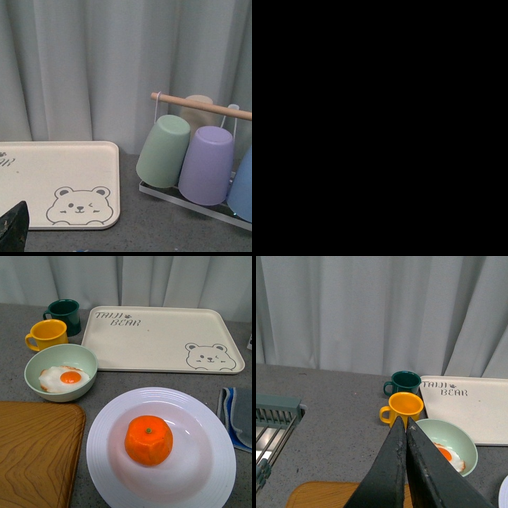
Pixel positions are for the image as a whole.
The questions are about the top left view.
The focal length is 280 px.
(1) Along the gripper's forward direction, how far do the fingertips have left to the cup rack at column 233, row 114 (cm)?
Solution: 33.7 cm.
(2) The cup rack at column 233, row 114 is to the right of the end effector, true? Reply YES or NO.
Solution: YES.
